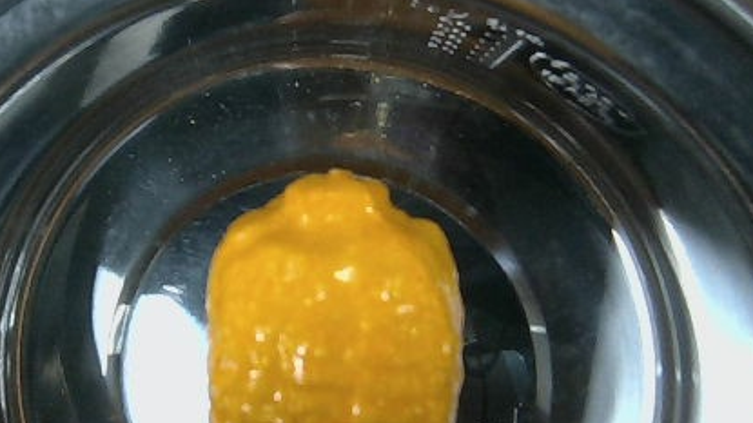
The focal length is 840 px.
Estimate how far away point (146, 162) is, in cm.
24.3
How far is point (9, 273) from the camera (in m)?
0.228
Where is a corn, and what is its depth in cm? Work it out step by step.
Position in the image: (334, 305)
Edges: (211, 417), (452, 417)
Apparent span = 452 − 211 = 241 px
Actual span ≈ 3.9 cm
Distance from the camera = focal length × actual span / apparent span = 840 × 3.9 / 241 = 13.6 cm
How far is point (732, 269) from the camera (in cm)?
18.3
